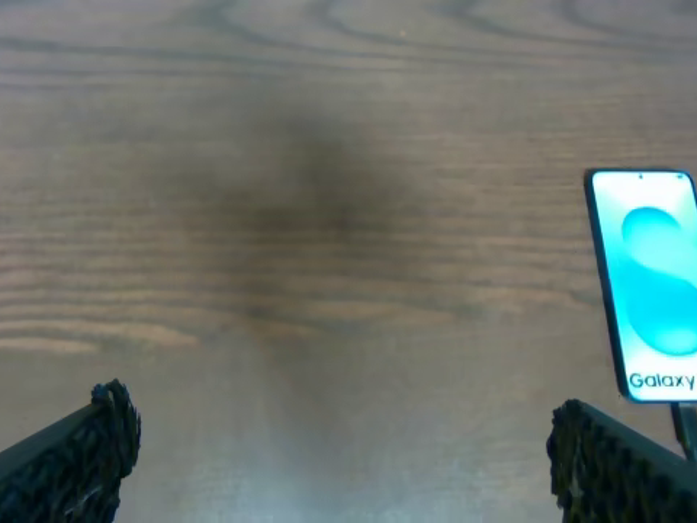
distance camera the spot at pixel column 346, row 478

27.0 cm

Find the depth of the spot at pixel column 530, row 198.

33.0 cm

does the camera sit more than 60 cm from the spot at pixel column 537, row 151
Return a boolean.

false

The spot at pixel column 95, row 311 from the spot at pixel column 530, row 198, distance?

29.6 cm

